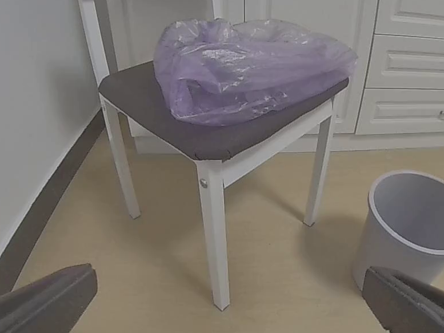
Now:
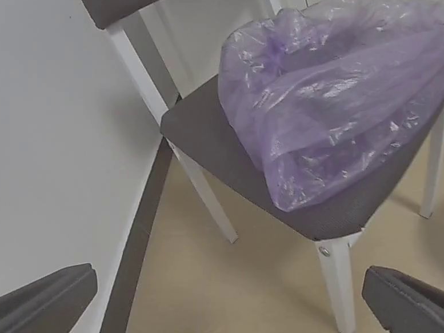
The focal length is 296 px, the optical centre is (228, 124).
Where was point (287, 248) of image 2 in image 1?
[183, 229]
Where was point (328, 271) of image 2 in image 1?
[206, 210]
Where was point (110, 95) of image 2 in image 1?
[57, 64]
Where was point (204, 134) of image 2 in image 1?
[134, 91]
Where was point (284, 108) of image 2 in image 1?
[192, 58]
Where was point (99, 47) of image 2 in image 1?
[63, 17]
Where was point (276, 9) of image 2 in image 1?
[215, 18]
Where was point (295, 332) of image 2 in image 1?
[175, 300]
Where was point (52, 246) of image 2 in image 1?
out of view
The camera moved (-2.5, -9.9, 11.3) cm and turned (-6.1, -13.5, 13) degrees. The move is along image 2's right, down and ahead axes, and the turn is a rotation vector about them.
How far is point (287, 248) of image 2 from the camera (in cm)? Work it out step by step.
In image 1: (183, 229)
Lens distortion: too large to triangulate
Depth ≈ 68.8 cm
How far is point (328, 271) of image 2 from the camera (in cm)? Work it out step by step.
In image 1: (206, 210)
Lens distortion: too large to triangulate
Depth ≈ 31.5 cm
